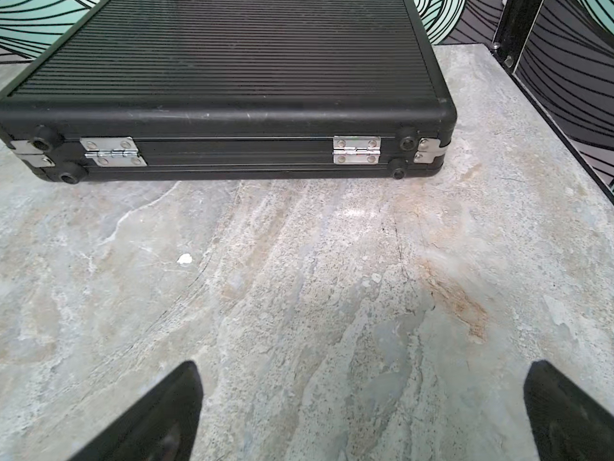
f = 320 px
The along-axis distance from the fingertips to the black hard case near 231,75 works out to 175 millimeters.
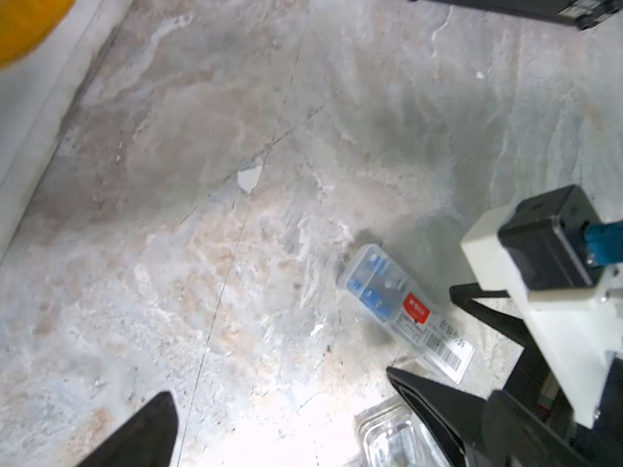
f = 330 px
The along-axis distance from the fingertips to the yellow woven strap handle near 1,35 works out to 67 millimeters.
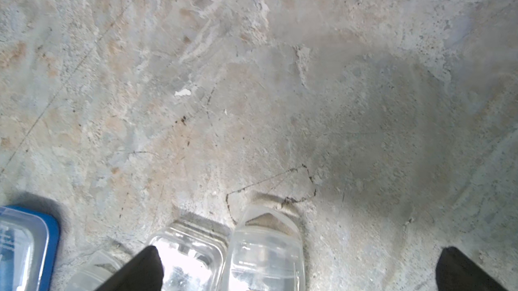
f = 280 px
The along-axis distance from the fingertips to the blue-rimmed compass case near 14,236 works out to 57 millimeters.
